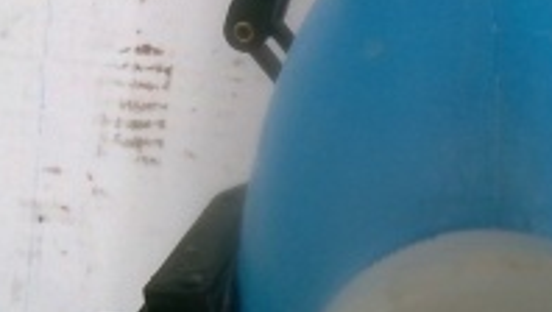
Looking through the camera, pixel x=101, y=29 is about 38.9 centimetres away.
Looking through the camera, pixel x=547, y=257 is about 5.3 centimetres away.
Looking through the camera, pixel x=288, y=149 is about 7.8 centimetres away.
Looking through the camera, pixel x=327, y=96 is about 7.5 centimetres away.
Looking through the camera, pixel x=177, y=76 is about 38.2 centimetres away.
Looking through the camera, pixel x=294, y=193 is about 7.4 centimetres away.
